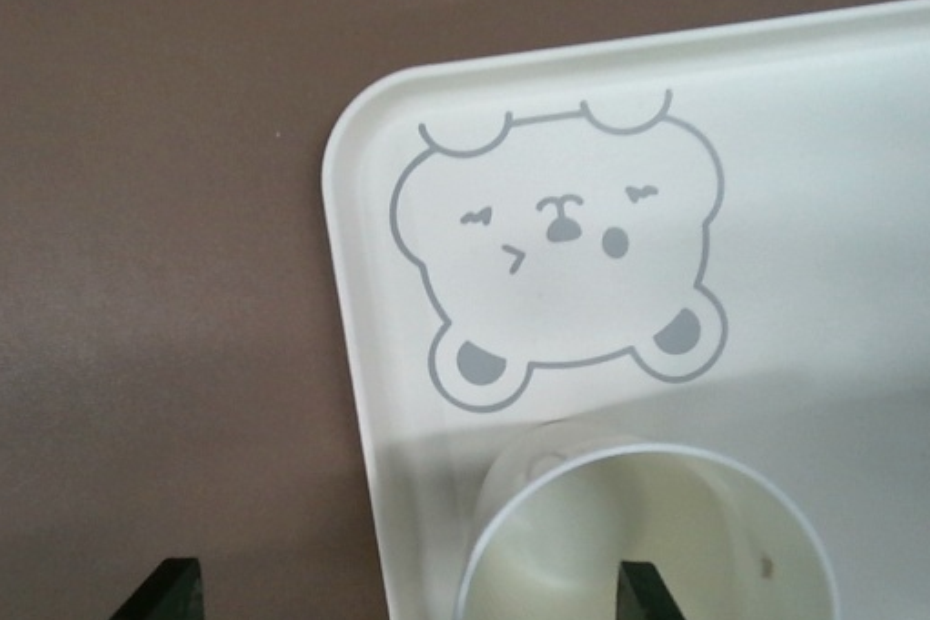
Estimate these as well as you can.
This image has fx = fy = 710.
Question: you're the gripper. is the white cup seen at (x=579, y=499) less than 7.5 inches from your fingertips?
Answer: yes

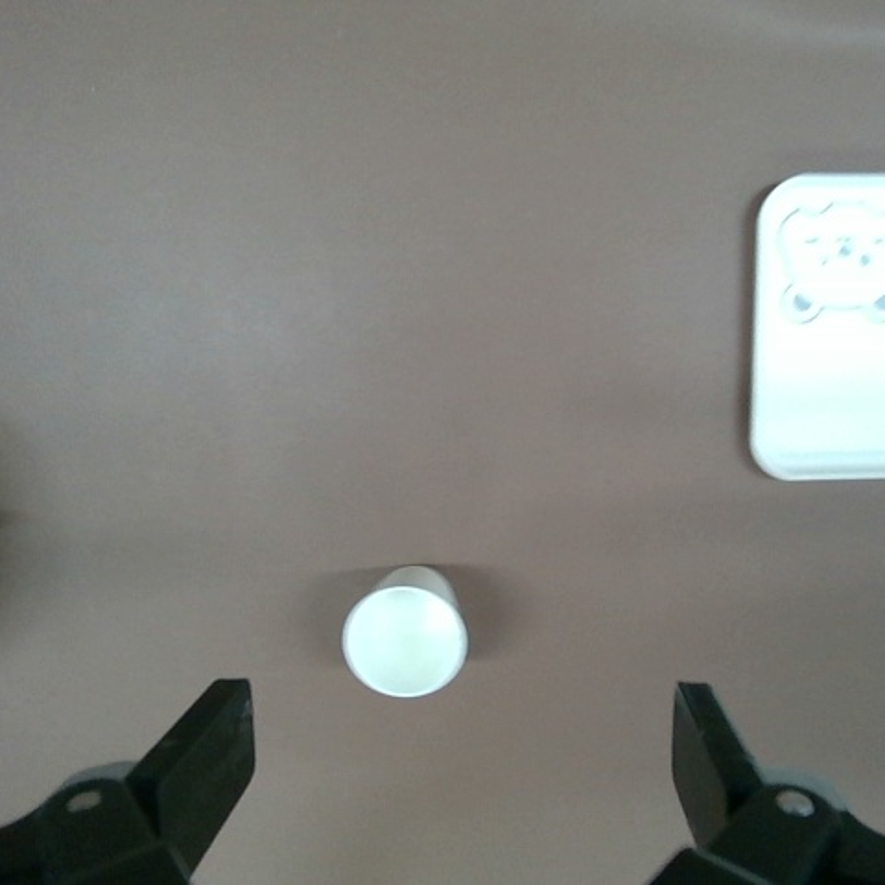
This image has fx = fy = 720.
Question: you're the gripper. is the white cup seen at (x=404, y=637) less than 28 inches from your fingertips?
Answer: yes

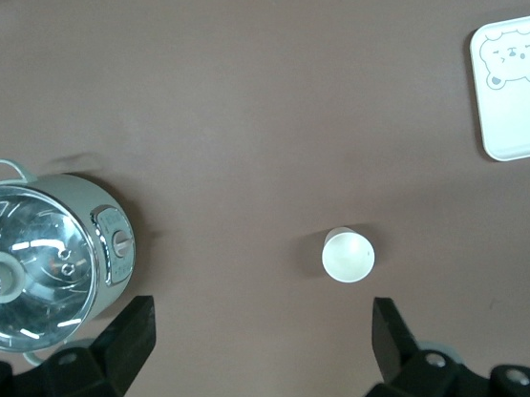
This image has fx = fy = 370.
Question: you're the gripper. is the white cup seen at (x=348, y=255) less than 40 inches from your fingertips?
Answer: yes

